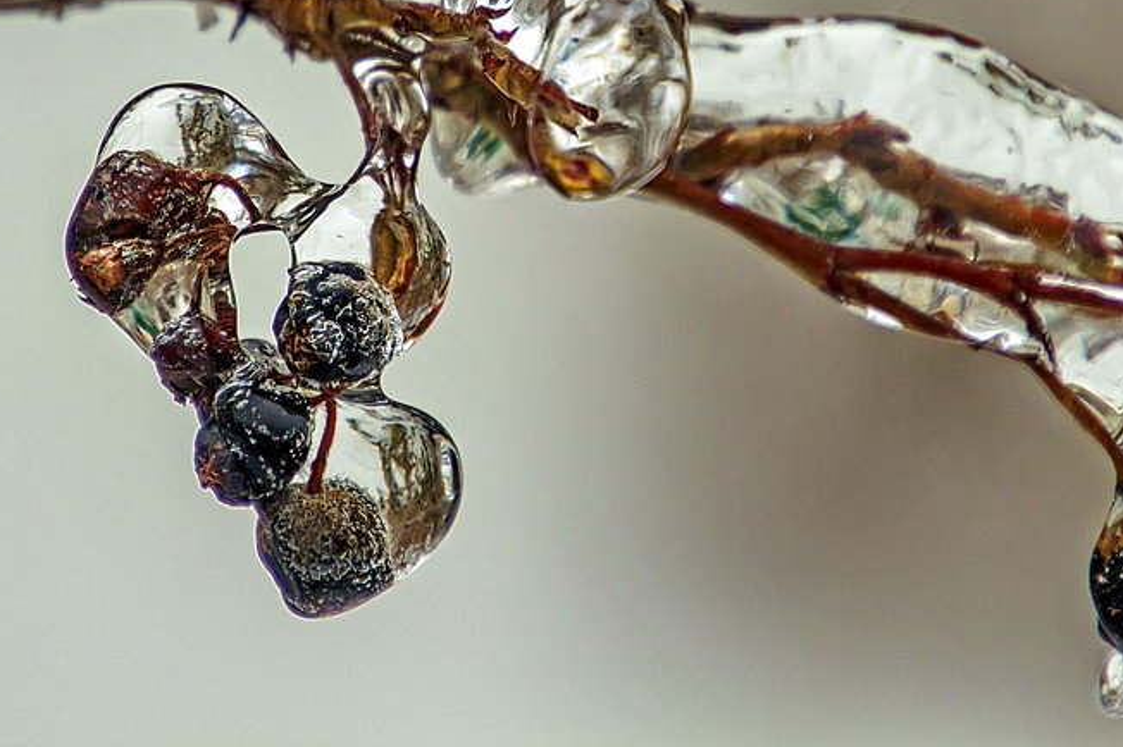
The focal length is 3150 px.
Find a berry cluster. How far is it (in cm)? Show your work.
Position in the image: (286, 384)
Edges: (145, 95), (393, 582)
Span in pixels = √((393 - 145)² + (582 - 95)²) = 547 px
True span ≈ 2.7 cm
Distance from the camera = focal length · true span / span in pixels = 3150 · 2.7 / 547 = 15.5 cm
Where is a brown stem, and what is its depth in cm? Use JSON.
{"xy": [903, 314], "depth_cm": 16.8}
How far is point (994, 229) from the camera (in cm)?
16.4
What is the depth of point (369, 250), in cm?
15.4
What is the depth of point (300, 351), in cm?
14.9
